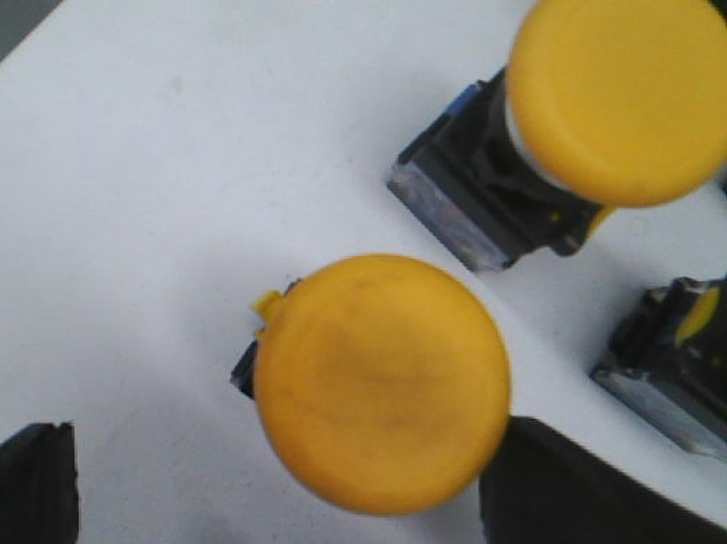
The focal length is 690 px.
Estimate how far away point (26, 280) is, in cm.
16.9
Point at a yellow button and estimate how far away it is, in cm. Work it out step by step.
Location: (381, 364)
Edge pixels: (382, 256), (382, 513)
Size in pixels = 513 - 256 = 257 px
Actual size: about 3.7 cm
Distance = focal length * actual size / size in pixels = 690 * 3.7 / 257 = 9.9 cm
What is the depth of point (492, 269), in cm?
16.8
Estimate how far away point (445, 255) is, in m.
0.179
